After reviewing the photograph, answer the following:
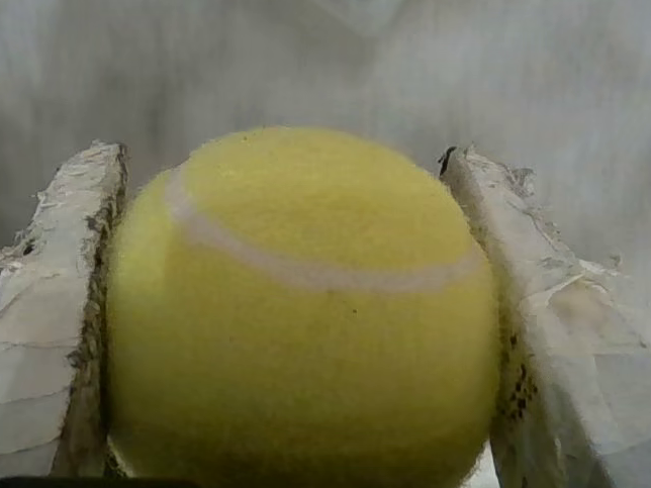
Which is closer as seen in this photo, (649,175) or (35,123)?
(35,123)

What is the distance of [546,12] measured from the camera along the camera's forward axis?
476 mm

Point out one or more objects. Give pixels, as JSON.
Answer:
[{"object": "tennis ball", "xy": [301, 325]}]

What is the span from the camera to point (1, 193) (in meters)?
0.488

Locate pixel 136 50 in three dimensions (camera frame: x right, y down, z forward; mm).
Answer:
(-140, -143, 458)

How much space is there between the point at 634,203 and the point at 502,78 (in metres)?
0.149

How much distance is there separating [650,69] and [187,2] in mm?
339

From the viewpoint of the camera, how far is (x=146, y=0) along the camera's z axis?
0.446 meters

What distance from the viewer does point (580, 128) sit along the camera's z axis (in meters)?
0.512

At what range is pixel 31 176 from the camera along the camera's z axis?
1.589 feet

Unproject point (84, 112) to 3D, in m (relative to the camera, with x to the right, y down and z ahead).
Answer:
(-0.185, -0.100, 0.471)

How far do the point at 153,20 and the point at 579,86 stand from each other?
0.316 m

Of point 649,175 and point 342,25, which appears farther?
point 649,175

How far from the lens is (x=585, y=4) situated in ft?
1.567

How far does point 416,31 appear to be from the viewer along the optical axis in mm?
472

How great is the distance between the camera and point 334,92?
0.483m

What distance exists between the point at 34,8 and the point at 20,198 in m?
0.149
